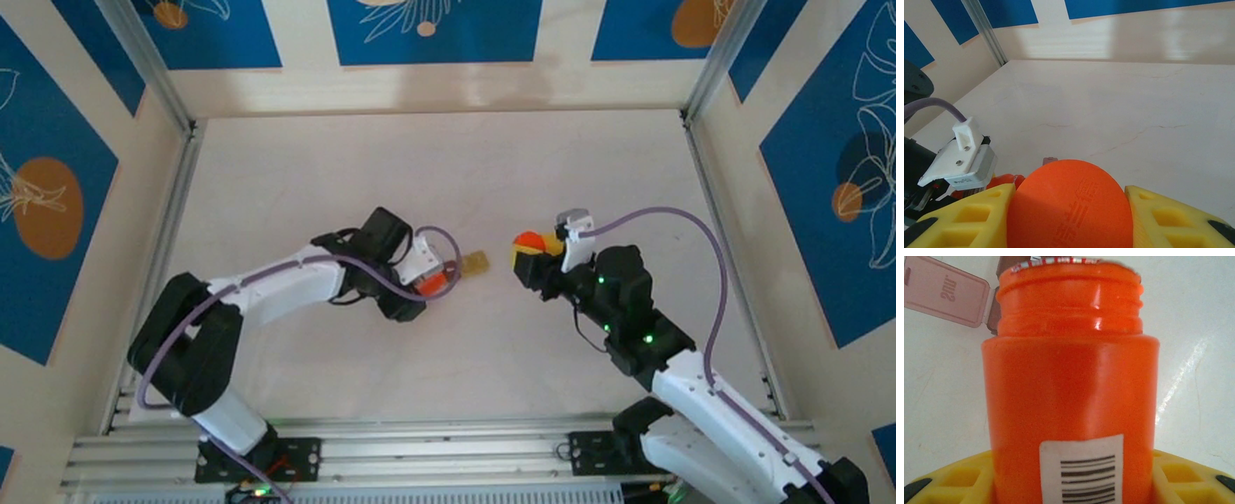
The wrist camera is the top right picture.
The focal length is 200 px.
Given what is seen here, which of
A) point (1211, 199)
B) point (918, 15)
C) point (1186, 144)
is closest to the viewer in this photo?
point (1211, 199)

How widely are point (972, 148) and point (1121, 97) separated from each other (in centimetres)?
35.5

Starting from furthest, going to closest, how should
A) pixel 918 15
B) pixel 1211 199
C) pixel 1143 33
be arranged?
pixel 918 15 → pixel 1143 33 → pixel 1211 199

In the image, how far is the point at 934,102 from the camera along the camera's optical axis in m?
0.168

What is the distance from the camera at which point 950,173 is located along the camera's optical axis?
0.644 feet

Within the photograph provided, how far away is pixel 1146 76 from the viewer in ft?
1.663

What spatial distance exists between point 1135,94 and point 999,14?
1.933ft

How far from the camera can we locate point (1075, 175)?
0.280 feet

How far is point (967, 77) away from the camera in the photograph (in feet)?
2.618

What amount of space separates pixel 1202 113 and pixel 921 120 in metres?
0.819

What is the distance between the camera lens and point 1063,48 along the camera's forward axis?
0.692 m

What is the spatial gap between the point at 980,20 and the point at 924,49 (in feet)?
0.778

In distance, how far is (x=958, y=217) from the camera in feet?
0.231

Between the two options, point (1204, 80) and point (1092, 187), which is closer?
point (1092, 187)

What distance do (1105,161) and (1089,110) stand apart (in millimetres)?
152

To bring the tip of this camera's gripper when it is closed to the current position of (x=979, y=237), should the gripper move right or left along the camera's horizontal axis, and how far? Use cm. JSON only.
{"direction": "left", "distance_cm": 2.7}

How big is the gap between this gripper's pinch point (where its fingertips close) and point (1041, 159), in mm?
315

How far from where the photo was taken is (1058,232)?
74 millimetres

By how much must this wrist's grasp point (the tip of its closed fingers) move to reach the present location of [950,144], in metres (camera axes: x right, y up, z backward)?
(-0.136, 0.010, -0.136)

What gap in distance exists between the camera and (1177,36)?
487 mm

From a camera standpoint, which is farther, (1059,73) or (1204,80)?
(1059,73)

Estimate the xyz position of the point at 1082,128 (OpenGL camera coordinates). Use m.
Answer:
(0.030, -0.008, -0.435)

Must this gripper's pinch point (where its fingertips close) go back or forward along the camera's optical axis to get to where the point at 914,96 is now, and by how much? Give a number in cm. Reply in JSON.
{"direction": "forward", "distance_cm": 9.4}

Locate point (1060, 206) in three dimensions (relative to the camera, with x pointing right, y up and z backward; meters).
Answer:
(-0.003, -0.032, -0.079)

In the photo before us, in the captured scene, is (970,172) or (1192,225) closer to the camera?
(1192,225)

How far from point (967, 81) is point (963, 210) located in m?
0.843

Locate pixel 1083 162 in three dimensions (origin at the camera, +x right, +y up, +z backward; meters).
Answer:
(0.006, -0.017, -0.089)
